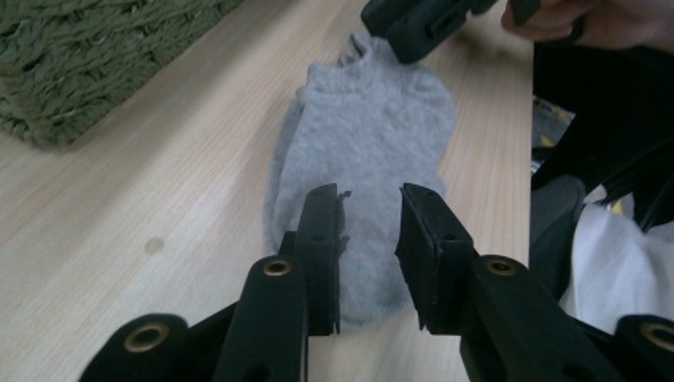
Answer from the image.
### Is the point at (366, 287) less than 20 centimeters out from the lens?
Yes.

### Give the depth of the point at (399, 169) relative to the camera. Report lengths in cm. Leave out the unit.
16.3

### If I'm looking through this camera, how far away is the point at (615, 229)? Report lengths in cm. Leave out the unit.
26.4

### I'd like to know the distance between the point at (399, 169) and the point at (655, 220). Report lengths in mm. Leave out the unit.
1244

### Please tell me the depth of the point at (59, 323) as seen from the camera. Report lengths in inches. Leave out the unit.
4.0

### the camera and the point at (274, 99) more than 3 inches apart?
Yes.

